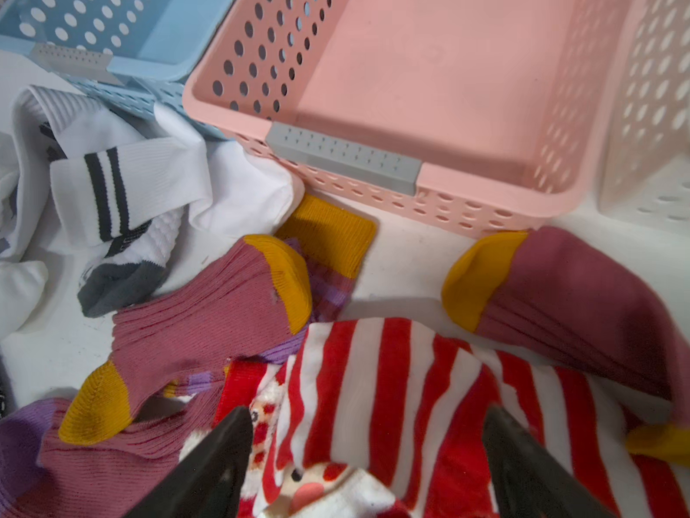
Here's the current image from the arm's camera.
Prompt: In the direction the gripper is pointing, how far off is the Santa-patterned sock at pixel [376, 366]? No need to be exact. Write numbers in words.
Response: Four centimetres

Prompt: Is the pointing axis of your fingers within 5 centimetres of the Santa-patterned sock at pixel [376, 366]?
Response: Yes

